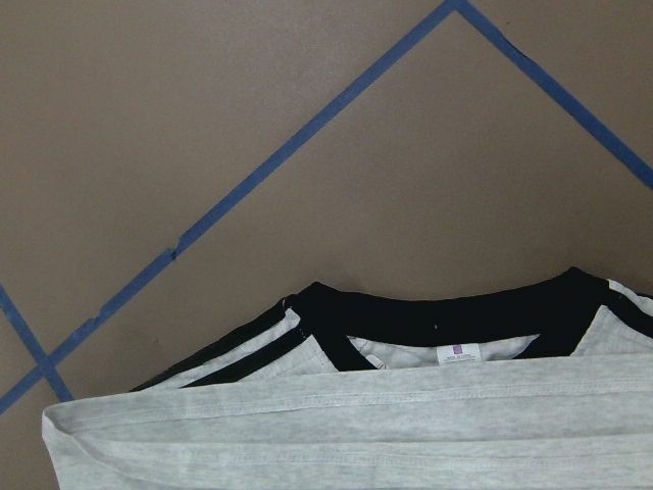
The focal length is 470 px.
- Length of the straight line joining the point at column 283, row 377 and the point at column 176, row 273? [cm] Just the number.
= 10.6
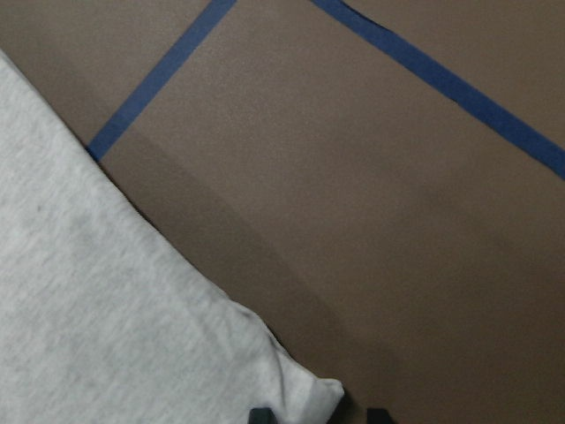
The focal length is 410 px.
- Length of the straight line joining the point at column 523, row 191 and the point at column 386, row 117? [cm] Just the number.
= 6.2
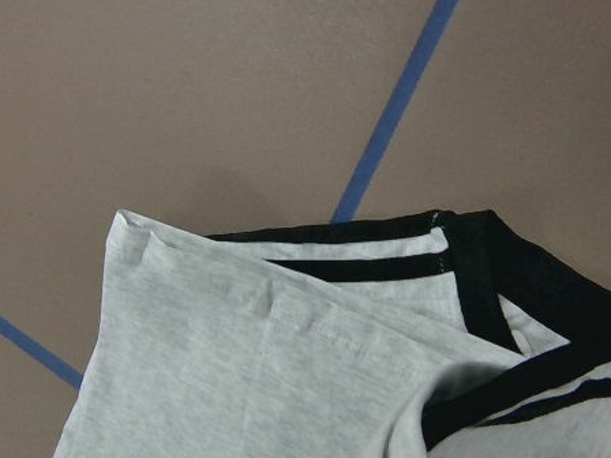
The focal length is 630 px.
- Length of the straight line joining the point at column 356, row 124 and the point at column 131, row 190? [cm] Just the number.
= 14.2
